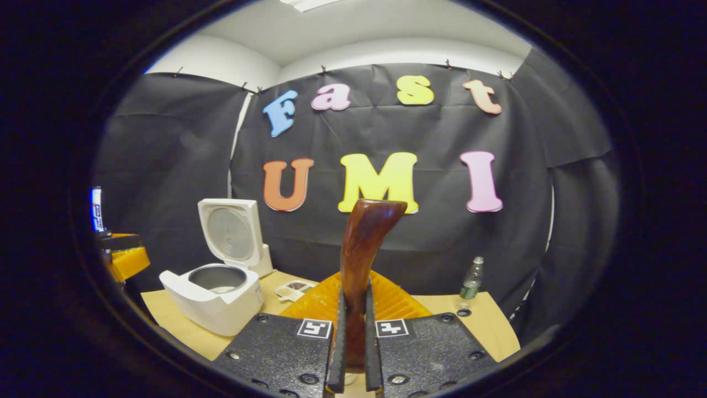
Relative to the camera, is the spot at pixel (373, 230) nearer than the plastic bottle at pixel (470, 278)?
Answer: Yep
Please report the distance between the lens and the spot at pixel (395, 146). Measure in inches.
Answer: Roughly 30.9 in from the viewpoint.
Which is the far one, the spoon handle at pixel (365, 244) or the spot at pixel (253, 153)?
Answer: The spot at pixel (253, 153), I'd say.
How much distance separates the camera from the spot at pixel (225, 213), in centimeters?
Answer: It's 43.9 cm away.
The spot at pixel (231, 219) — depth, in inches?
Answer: 17.4 in, roughly.
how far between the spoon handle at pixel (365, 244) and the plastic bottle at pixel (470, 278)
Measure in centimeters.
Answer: About 56.5 cm.
